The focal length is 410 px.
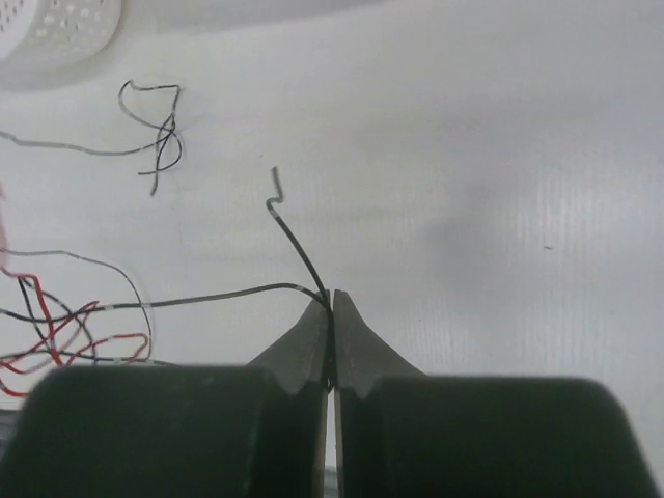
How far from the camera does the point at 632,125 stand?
9.68 inches

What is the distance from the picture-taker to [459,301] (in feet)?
0.96

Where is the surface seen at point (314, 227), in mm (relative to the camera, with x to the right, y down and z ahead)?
(-17, -17, 320)

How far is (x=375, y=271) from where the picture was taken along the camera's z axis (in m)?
0.31

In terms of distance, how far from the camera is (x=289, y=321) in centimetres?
33.8

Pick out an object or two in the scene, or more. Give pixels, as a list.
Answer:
- black cable [208, 299]

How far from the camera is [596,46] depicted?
9.67 inches

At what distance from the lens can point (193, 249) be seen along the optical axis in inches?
14.16

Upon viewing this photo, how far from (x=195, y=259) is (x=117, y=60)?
0.19 m

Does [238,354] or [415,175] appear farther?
[238,354]

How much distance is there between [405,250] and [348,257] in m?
0.04

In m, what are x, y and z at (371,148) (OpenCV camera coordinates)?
(0.026, -0.073, 0.297)

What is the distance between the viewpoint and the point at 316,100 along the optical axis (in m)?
0.30

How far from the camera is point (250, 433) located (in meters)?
0.03

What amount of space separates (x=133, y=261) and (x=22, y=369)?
0.22 meters

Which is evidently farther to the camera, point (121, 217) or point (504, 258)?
point (121, 217)

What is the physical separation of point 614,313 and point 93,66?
46.2cm

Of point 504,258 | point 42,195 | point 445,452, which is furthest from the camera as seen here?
point 42,195
